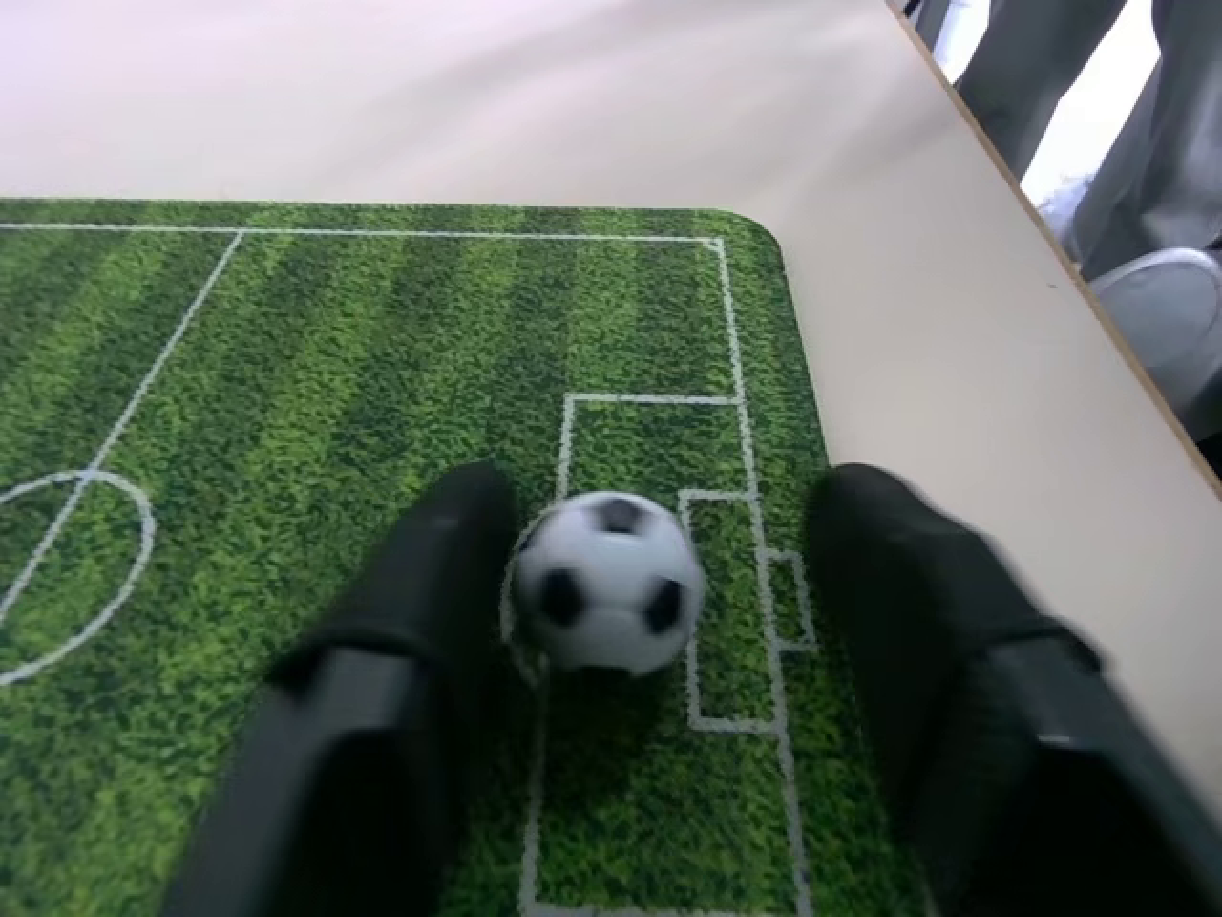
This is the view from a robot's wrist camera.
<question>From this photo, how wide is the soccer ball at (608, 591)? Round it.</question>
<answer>Just about 2 cm.</answer>
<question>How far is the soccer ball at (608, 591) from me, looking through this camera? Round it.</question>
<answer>The camera is 8 cm from the soccer ball at (608, 591).</answer>
